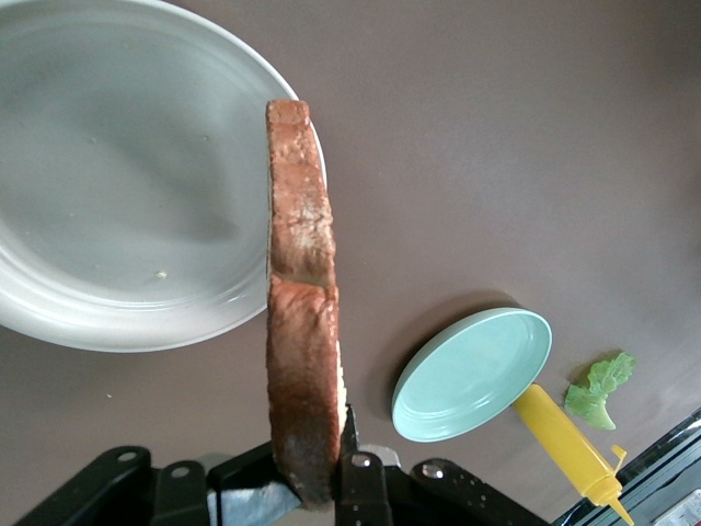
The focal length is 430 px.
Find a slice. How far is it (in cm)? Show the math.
Pixel: (301, 330)
Endpoints: (267, 305), (337, 302)
Size in pixels = √((337 - 267)² + (305 - 302)²) = 70 px
Real size ≈ 1.6 cm
Distance from the camera = focal length × real size / size in pixels = 430 × 1.6 / 70 = 9.8 cm
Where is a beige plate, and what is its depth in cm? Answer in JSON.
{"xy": [121, 197], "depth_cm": 22.9}
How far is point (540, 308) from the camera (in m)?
0.472
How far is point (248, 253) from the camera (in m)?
0.274
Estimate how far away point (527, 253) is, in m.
0.405
